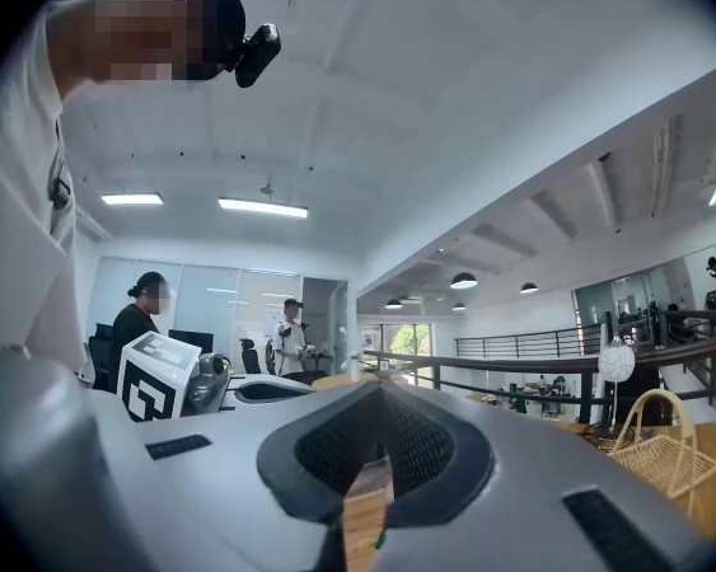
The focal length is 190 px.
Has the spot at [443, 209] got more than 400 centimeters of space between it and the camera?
No
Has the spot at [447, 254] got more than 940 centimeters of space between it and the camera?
No
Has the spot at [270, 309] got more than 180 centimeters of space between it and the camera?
Yes
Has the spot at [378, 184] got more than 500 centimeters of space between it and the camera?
No
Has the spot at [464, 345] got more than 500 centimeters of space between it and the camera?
Yes
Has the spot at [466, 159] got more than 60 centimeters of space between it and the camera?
Yes
